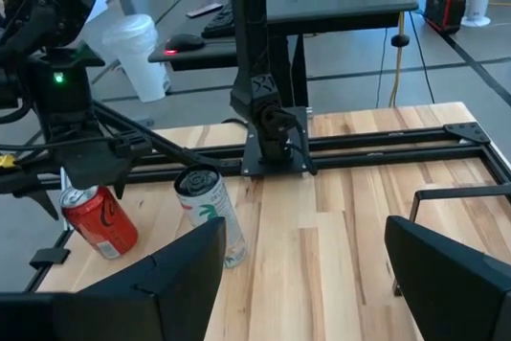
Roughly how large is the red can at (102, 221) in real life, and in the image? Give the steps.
True size ≈ 12.5 cm
Opposite edges: (73, 188), (128, 250)
Size in pixels = √((128 − 73)² + (250 − 188)²) = 83 px
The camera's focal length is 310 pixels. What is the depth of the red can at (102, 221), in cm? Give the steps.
Distance from the camera = focal length × true size ÷ size in pixels = 310 × 12.5 ÷ 83 = 46.7 cm
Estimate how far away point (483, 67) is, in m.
2.522
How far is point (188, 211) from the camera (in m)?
0.369
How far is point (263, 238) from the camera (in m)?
0.485
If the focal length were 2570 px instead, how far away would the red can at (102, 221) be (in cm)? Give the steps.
Distance from the camera = focal length × true size ÷ size in pixels = 2570 × 12.5 ÷ 83 = 387.0 cm
